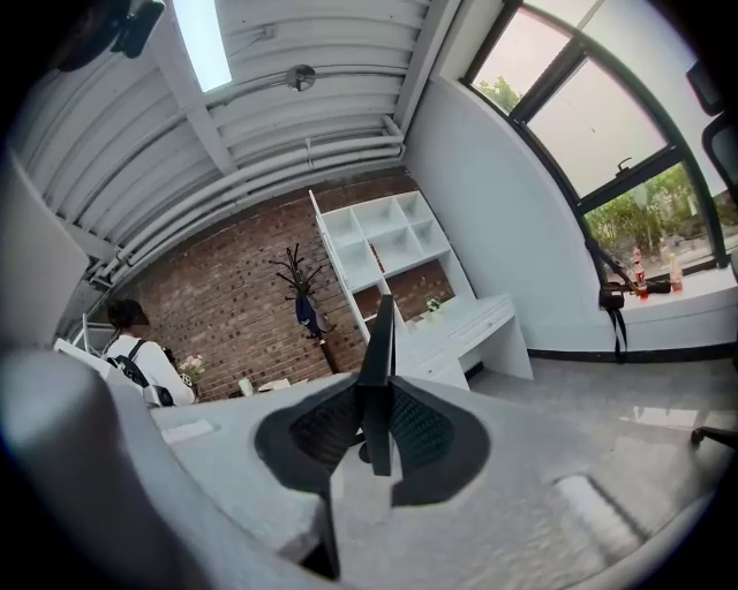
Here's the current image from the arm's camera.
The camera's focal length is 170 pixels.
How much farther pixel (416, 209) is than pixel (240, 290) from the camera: 0.27 m.
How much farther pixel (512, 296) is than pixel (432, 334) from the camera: 0.23 m.
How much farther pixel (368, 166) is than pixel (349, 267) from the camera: 0.31 m.
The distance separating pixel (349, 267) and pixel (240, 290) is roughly 1.06 m.
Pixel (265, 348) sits 1.36 m from the camera.
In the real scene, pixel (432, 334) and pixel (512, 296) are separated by 0.92 m, point to point.
